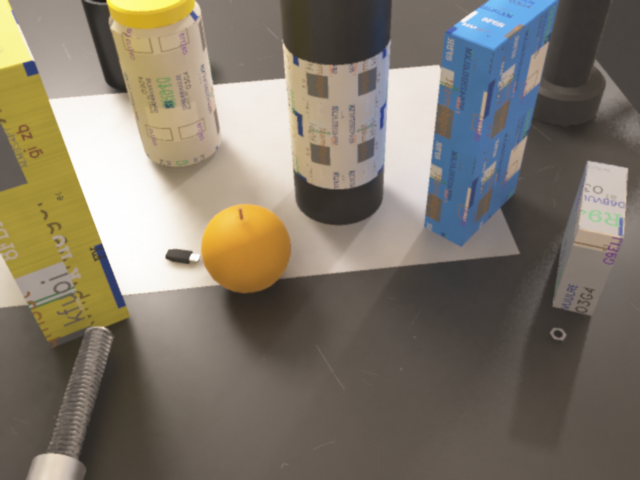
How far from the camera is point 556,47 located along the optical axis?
613mm

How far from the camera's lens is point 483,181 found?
510mm

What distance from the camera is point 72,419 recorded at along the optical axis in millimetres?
421

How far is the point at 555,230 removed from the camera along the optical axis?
55.2 cm

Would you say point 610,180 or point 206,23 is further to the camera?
point 206,23

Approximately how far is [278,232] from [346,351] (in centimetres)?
9.7

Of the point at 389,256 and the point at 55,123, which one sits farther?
the point at 389,256

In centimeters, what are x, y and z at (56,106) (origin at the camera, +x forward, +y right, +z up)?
(69.7, -26.8, 13.6)

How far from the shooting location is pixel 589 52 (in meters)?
0.606

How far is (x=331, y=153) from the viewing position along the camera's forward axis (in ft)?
1.673

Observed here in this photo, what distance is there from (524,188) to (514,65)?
6.34 inches

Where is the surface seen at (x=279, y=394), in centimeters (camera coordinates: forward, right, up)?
(45.5, -2.7, -10.3)

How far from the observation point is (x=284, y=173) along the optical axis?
61.2 centimetres

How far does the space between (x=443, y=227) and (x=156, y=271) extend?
0.749 feet

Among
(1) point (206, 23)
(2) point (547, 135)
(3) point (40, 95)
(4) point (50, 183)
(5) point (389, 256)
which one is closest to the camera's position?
(3) point (40, 95)

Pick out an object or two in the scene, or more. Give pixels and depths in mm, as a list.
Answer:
- plug [182,256]: 537 mm

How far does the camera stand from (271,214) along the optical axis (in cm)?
49.8

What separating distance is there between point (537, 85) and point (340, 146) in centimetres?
15.1
